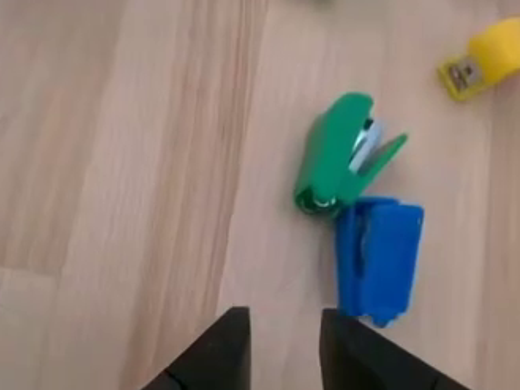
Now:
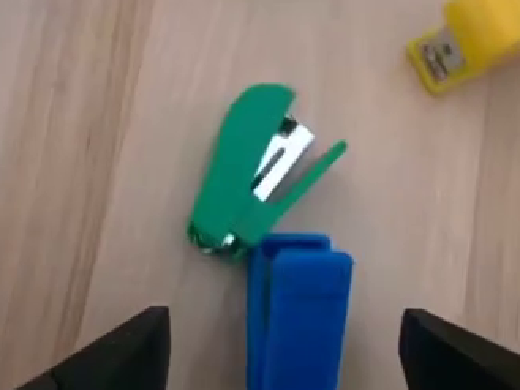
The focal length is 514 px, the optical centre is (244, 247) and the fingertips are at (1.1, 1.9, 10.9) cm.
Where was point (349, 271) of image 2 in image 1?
[421, 219]
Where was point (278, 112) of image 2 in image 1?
[364, 114]
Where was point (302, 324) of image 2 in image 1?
[389, 255]
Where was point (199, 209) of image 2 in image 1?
[314, 179]
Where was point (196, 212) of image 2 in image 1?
[305, 182]
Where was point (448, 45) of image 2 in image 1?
[469, 67]
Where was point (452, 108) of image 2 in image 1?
[470, 110]
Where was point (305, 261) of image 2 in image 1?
[394, 212]
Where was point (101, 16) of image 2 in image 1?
[227, 39]
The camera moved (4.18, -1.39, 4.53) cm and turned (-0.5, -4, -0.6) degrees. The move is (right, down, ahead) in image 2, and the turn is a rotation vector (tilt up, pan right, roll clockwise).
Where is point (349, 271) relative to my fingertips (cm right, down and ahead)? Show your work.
Same point in image 1: (421, 219)
Lens distortion: small
Corrected for the turn = (421, 219) rotated by (0.5, 4, 0.6) degrees = (463, 216)
Parallax in x = 463 - 349 = 114 px
Pixels from centre = 463 - 244 = 219 px
Depth = (focal length · move right - pixels from centre · move ahead) / parallax = (514 · 4.18 - 219 · 4.53) / 114 = (2148.52 - 992.07) / 114 = 1156.45 / 114 = 10.1 cm
Right of the camera = (x - centre x) · depth / focal length = (349 - 244) · 10.1 / 514 = 2.1 cm
Down from the camera = (y - centre y) · depth / focal length = (271 - 247) · 10.1 / 514 = 0.5 cm
Offset = (right, down, depth) - fingertips = (2.1, 0.5, 10.1) - (1.1, 1.9, 10.9) = (1.0, -1.4, -0.8) cm
Is that point where the fingertips would close? maybe
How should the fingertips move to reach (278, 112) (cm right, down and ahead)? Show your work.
Same point in image 1: (364, 114)
Lens distortion: small
Corrected for the turn = (364, 114) rotated by (0.5, 4, 0.6) degrees = (404, 108)
Parallax in x = 404 - 278 = 126 px
Pixels from centre = 404 - 244 = 160 px
Depth = (focal length · move right - pixels from centre · move ahead) / parallax = (514 · 4.18 - 160 · 4.53) / 126 = (2148.52 - 724.8) / 126 = 1423.72 / 126 = 11.3 cm
Right of the camera = (x - centre x) · depth / focal length = (278 - 244) · 11.3 / 514 = 0.7 cm
Down from the camera = (y - centre y) · depth / focal length = (112 - 247) · 11.3 / 514 = -3.0 cm
Offset = (right, down, depth) - fingertips = (0.7, -3.0, 11.3) - (1.1, 1.9, 10.9) = (-0.4, -4.9, 0.4) cm
Is that point where the fingertips would close? no
